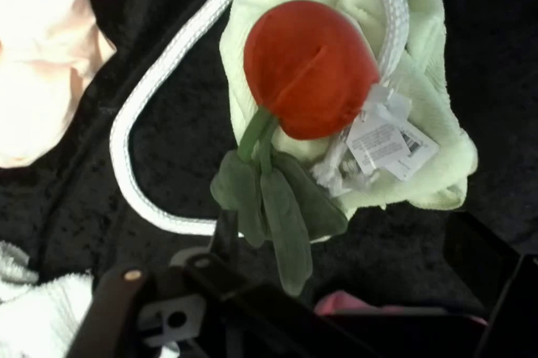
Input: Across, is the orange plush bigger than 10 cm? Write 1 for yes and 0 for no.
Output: 0
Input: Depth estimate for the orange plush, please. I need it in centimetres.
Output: 21.0 cm
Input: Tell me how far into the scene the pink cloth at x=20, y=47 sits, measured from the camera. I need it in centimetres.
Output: 26.0 cm
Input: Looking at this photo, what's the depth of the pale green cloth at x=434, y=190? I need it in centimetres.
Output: 24.6 cm
